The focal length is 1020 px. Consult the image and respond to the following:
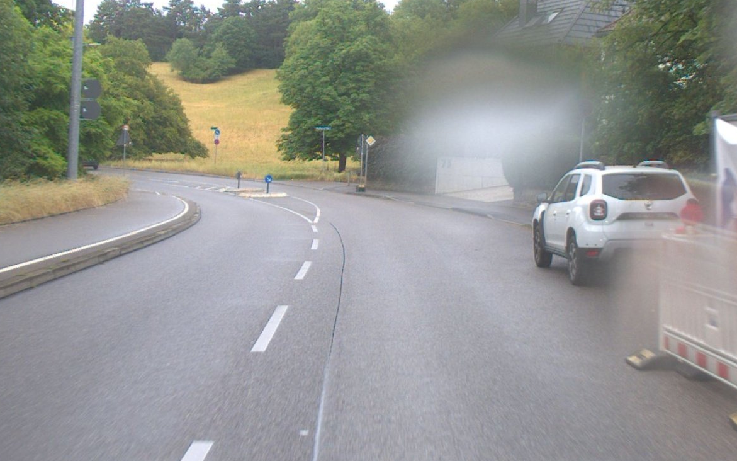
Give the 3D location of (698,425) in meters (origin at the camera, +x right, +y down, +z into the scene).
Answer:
(2.06, 1.16, 6.35)

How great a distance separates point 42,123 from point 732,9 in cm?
2581

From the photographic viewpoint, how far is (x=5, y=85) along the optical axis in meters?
27.6

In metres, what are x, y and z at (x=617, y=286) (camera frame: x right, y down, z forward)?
(3.44, 0.73, 14.02)

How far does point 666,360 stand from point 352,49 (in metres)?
71.0

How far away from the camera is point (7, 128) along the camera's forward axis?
2866 cm

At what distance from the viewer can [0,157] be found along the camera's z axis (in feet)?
94.4

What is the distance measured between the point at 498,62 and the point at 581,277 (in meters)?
45.2

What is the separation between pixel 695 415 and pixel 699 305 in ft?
3.57

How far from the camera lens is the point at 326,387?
288 inches

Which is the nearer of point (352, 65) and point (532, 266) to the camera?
point (532, 266)

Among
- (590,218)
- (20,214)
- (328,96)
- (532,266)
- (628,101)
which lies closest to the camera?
(590,218)

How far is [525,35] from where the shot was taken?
56982 millimetres

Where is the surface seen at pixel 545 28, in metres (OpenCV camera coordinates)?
(9.77, -10.65, 55.50)

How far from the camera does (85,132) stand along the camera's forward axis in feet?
120

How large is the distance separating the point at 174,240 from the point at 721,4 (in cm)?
1272

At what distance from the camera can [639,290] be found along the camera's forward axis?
1361 cm

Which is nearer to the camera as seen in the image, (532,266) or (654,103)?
(532,266)

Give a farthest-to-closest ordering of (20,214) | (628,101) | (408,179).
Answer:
1. (408,179)
2. (628,101)
3. (20,214)

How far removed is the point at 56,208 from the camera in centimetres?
2615

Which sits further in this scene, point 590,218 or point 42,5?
point 42,5

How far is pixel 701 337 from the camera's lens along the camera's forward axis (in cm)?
766

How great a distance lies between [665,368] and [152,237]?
48.3ft
